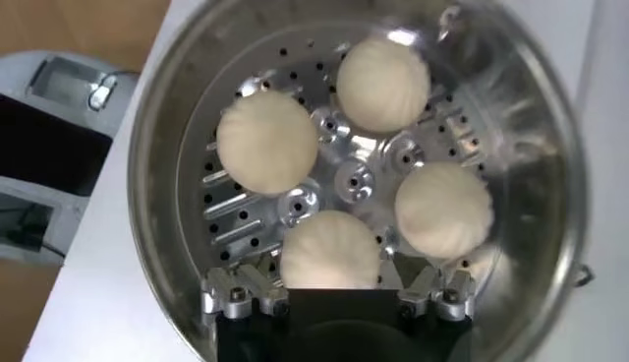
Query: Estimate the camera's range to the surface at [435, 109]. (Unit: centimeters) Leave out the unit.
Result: 28.5
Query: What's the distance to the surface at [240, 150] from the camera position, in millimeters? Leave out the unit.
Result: 214
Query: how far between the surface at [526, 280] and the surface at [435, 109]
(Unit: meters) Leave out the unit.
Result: 0.152
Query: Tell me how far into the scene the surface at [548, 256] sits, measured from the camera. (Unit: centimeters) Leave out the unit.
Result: 21.2
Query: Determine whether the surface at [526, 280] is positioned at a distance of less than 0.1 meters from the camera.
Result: No.
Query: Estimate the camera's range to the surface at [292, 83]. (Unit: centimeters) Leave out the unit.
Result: 27.4
